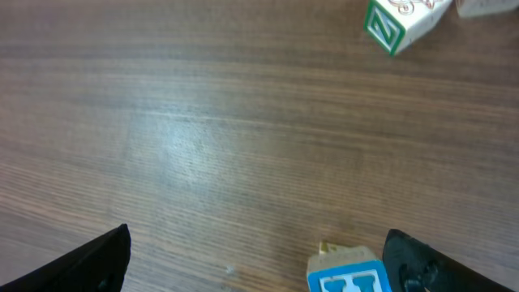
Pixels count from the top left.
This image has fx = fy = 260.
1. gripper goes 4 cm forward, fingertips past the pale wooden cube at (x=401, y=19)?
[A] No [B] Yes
[A] No
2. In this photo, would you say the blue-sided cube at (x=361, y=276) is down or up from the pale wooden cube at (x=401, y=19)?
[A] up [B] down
[B] down
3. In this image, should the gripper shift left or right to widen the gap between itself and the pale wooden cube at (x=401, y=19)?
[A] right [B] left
[B] left
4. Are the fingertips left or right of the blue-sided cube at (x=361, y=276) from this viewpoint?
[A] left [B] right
[A] left
